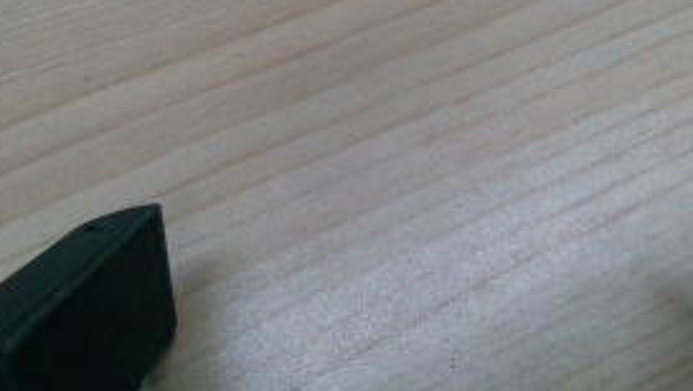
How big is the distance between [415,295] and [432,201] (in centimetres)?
2.5

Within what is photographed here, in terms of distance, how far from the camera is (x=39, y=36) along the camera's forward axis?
17.6 centimetres

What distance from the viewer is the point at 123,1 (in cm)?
18.1

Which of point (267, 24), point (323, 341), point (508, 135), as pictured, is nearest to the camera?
point (323, 341)

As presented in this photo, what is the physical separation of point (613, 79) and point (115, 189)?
14.2cm

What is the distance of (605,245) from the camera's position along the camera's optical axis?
0.436 feet

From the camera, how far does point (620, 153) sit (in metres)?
0.144

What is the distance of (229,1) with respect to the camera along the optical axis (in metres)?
0.178

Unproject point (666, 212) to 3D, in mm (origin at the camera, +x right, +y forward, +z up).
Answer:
(82, 136, -4)

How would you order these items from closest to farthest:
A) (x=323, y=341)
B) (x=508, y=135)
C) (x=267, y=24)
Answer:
(x=323, y=341) → (x=508, y=135) → (x=267, y=24)

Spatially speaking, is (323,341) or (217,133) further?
(217,133)

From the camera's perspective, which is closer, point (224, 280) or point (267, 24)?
point (224, 280)

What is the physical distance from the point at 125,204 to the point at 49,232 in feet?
0.064

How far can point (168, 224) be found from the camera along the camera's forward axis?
14.3 centimetres

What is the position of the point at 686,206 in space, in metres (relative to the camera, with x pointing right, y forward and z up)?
(0.087, 0.136, -0.003)

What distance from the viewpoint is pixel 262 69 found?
0.538 ft

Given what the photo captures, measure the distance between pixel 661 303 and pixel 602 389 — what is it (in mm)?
26

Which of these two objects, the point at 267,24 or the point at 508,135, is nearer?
the point at 508,135

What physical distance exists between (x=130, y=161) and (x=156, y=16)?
53 mm

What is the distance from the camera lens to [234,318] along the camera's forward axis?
13.1 cm

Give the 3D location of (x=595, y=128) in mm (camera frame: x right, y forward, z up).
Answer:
(69, 148, 19)

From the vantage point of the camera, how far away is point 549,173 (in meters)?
0.142

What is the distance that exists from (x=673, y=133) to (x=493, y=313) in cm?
7.4
